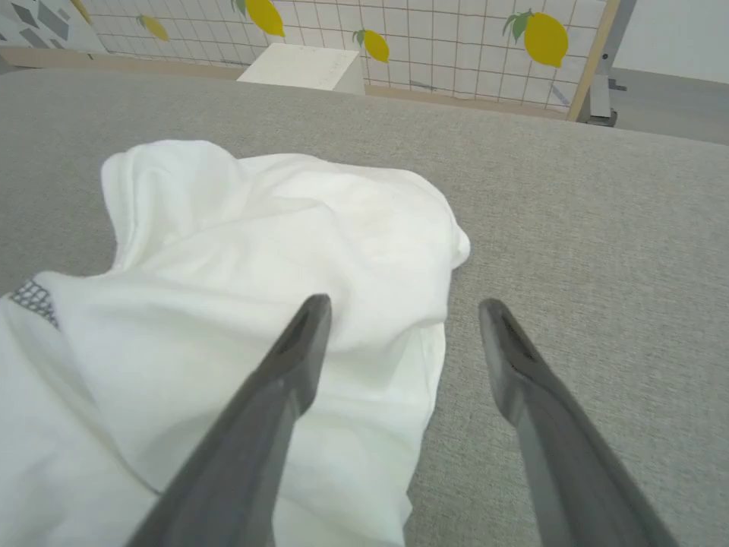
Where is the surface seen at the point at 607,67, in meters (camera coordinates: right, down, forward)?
(0.536, -0.454, 0.774)

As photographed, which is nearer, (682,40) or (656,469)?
(656,469)

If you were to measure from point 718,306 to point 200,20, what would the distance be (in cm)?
111.3

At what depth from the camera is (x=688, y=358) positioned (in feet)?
0.573

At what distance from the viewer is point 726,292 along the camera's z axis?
0.632ft

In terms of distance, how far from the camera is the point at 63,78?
43.8cm

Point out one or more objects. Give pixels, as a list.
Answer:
- garment (246,303)

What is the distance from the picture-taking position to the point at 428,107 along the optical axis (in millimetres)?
327

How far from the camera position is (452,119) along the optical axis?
310 millimetres

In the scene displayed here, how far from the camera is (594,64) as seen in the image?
2.143 feet

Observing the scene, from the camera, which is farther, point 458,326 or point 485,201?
point 485,201

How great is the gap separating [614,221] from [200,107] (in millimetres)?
362

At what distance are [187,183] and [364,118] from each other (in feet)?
0.608

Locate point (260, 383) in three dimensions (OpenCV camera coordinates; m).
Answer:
(-0.021, 0.023, 0.079)

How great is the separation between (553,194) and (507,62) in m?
0.611

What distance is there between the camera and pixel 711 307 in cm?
18.9

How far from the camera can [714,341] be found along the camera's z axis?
178 mm

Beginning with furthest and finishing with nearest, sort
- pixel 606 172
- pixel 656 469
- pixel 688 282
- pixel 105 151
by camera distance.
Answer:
1. pixel 105 151
2. pixel 606 172
3. pixel 688 282
4. pixel 656 469
